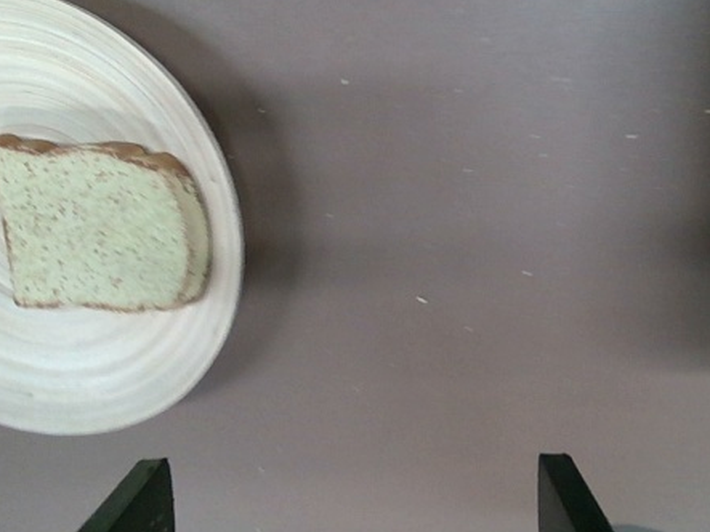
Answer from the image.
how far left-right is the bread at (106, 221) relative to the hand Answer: Around 17.1 cm to the left.
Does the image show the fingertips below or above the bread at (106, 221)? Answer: In the image, the fingertips are below the bread at (106, 221).
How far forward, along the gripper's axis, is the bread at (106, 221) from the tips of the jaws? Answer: Approx. 23.8 cm.
